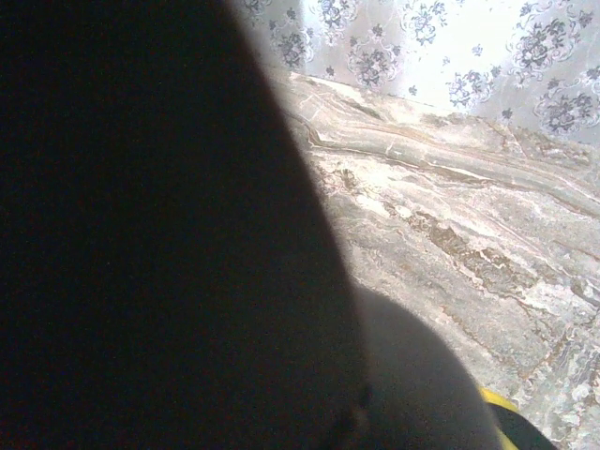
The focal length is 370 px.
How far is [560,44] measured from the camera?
37.0cm

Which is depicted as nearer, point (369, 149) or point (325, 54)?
point (369, 149)

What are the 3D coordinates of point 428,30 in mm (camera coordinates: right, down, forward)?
(145, -222, 413)

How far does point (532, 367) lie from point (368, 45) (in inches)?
15.39

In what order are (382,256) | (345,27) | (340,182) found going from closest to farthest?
(382,256) < (340,182) < (345,27)

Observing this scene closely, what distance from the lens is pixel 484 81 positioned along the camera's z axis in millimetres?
426

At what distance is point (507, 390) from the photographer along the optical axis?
25.9 cm

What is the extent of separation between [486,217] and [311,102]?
0.260m

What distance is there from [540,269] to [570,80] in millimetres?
219

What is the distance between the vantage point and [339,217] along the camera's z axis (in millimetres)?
359

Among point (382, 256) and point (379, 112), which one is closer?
point (382, 256)

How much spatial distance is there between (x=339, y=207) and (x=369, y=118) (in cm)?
15.5

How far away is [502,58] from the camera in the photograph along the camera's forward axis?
1.314 feet

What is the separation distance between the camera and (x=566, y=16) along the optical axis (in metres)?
0.352

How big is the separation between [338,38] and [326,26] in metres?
0.021

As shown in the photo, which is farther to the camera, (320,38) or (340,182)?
(320,38)

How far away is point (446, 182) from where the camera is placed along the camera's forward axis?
0.388 m

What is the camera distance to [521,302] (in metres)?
0.301

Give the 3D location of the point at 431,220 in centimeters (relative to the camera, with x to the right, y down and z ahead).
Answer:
(12.7, -0.5, 35.6)

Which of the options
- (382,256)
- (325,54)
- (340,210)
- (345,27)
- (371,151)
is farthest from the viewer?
(325,54)

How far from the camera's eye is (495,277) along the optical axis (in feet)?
1.036

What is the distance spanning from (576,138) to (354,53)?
284mm

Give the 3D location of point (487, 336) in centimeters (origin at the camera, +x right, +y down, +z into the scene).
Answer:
(14.6, 8.6, 28.4)
